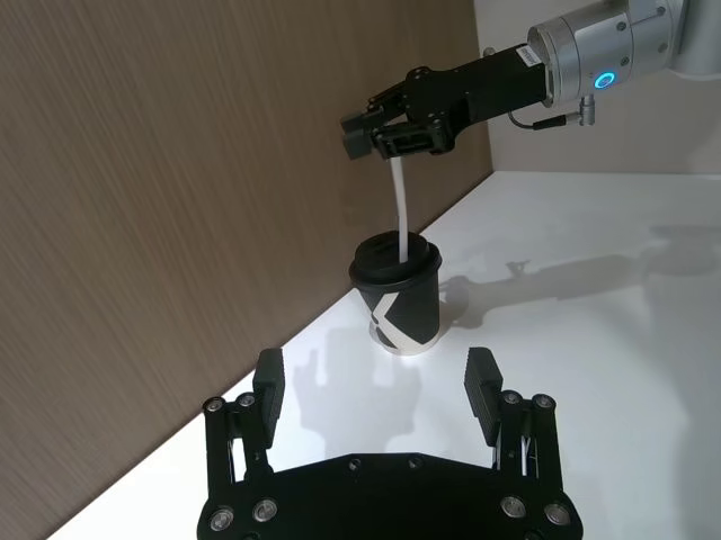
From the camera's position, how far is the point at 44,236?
333 millimetres

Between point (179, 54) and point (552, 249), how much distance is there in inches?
18.49

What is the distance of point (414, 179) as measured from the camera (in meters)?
0.663

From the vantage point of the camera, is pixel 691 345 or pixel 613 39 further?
pixel 691 345

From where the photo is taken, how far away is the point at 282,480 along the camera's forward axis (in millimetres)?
127

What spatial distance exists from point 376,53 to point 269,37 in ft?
0.548

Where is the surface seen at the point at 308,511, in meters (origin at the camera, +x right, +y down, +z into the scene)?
(-0.014, 0.064, 0.118)

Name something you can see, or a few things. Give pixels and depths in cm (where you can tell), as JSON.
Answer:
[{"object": "black cup", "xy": [397, 302], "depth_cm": 41.1}, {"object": "white straw", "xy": [400, 207]}]

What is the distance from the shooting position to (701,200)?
57.5cm

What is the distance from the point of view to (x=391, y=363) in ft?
1.484

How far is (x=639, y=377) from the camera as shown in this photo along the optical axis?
36.5 cm

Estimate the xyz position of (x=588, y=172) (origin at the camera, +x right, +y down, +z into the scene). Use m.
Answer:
(0.382, -0.166, 0.734)

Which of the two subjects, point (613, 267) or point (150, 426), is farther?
point (613, 267)

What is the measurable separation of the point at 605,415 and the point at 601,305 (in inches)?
5.70

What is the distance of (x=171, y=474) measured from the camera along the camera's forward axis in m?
0.394

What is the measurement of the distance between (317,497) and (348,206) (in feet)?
1.550

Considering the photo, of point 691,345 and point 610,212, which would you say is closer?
point 691,345

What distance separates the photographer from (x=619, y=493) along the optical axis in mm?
292
